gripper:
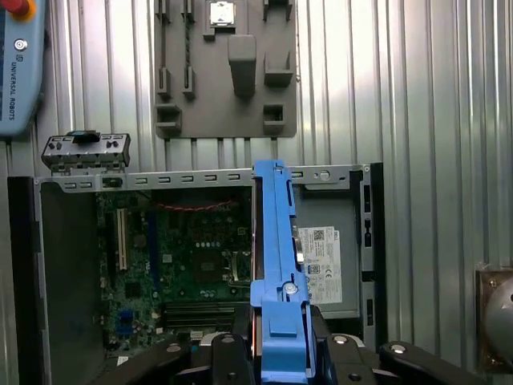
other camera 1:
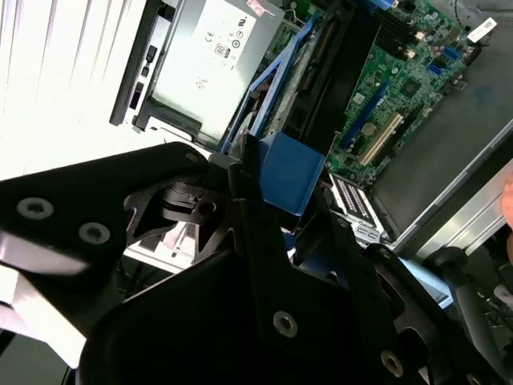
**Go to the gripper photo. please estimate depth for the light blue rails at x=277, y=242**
15.7 centimetres

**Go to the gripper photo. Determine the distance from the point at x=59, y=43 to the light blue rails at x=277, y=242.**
50.0 centimetres

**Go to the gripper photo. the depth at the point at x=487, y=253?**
47.8 centimetres

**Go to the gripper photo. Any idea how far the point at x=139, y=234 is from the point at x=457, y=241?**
47.4 centimetres

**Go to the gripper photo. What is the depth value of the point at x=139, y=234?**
44.9 centimetres

